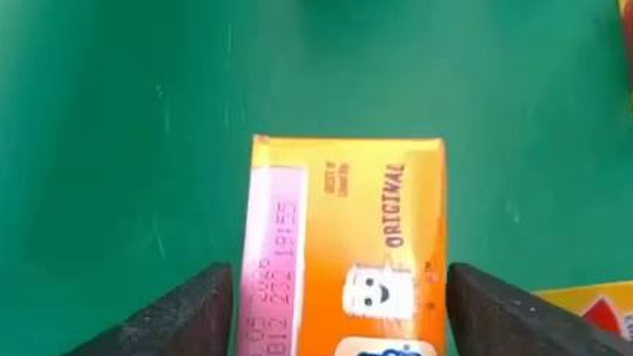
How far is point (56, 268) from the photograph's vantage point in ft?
0.70

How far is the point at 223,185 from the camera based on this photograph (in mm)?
226

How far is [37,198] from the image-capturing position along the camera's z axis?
0.733ft

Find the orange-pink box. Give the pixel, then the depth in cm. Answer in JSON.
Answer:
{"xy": [347, 305], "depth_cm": 9.2}

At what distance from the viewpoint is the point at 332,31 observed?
25.0 centimetres

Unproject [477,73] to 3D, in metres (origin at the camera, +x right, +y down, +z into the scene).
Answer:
(0.080, -0.052, 0.244)

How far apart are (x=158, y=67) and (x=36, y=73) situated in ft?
0.21

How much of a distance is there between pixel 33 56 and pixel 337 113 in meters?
0.16

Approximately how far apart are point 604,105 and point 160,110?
0.719ft

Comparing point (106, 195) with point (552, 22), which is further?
point (552, 22)

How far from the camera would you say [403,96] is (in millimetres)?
240

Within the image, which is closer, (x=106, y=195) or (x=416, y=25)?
(x=106, y=195)

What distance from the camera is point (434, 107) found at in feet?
0.78

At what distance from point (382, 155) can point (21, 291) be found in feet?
0.64

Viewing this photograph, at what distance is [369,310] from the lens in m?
0.09

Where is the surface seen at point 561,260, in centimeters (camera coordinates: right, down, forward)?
(11.1, 3.8, 21.8)

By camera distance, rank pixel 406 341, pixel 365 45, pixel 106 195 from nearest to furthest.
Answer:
pixel 406 341 → pixel 106 195 → pixel 365 45

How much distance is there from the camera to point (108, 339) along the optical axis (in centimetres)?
6.7
